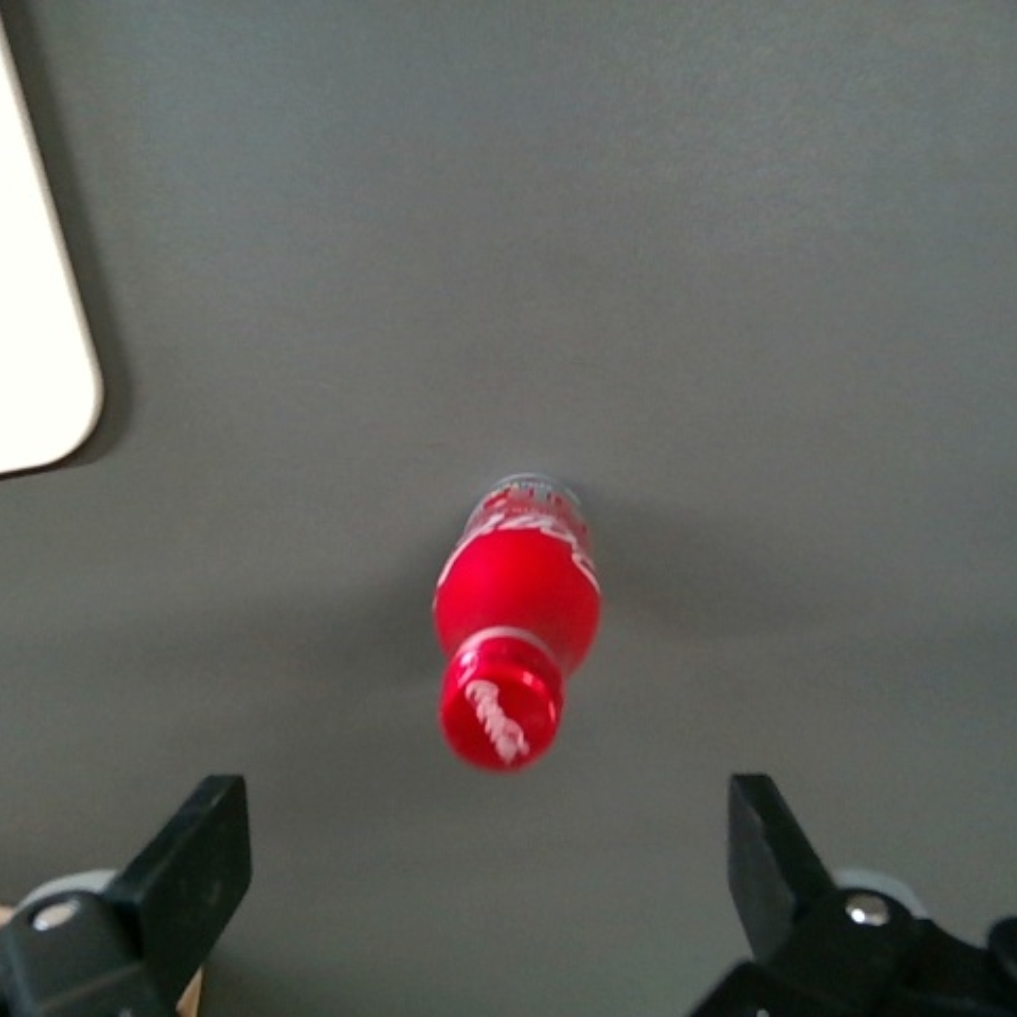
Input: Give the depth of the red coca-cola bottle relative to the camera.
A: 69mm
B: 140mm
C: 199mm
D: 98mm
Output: C: 199mm
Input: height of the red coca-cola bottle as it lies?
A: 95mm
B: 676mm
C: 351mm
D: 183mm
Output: D: 183mm
